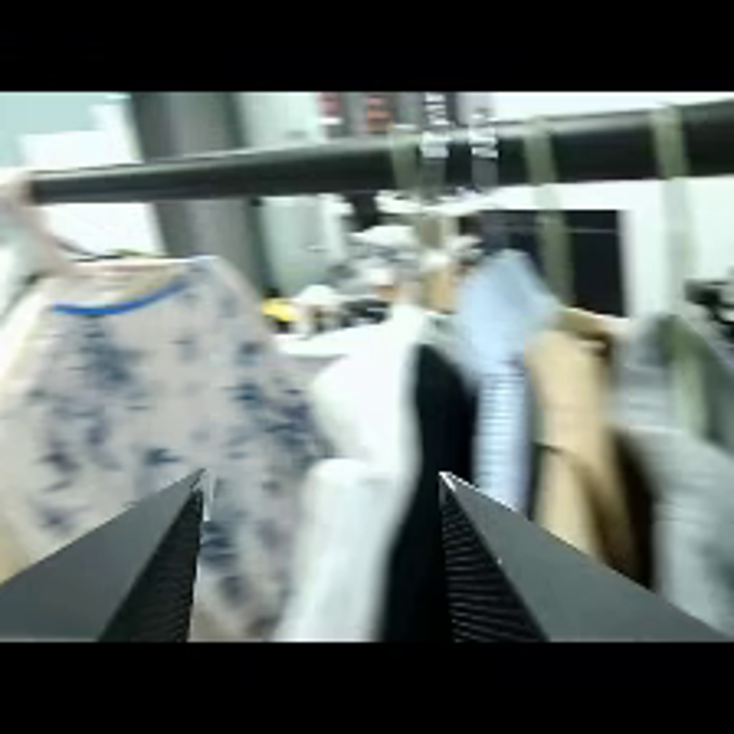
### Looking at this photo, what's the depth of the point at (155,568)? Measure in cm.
12.8

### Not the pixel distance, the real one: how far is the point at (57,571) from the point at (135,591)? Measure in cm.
1.2

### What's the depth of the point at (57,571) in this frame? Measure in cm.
11.3

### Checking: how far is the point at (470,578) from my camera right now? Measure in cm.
14.5

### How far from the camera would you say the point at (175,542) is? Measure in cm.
13.8

